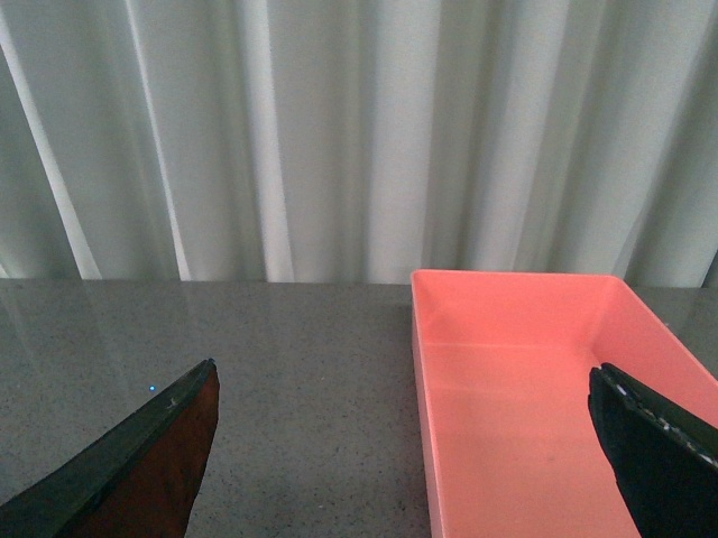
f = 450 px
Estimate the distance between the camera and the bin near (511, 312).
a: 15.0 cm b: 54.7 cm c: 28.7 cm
b
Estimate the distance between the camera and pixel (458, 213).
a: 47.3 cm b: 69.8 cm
b
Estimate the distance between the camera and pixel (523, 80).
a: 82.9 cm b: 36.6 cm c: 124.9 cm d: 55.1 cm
d
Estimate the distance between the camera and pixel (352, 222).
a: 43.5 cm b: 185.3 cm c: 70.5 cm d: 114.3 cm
c
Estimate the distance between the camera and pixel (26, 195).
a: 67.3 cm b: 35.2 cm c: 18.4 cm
a
